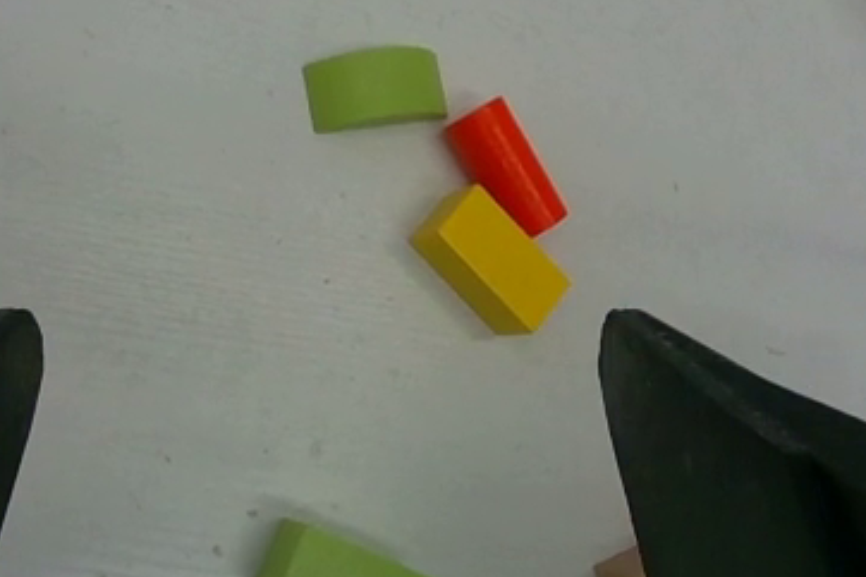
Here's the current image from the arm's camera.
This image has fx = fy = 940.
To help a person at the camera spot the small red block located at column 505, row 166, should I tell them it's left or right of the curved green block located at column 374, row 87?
Right.
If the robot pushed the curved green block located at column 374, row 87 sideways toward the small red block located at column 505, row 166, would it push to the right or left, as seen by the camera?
Right.
